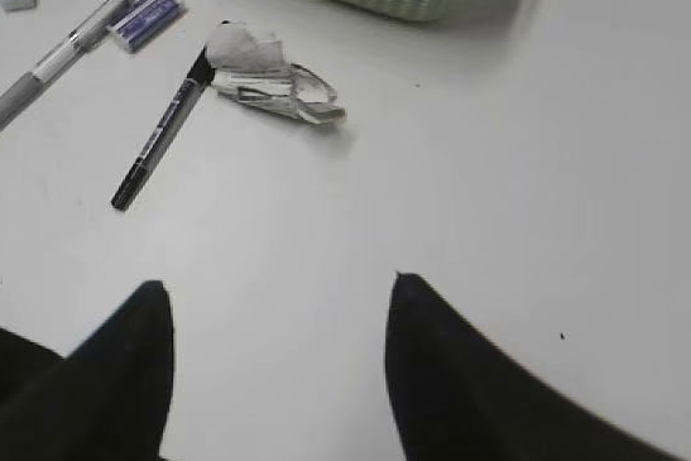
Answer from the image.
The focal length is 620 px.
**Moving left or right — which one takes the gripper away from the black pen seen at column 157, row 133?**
right

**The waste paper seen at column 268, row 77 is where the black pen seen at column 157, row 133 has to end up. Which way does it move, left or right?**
right

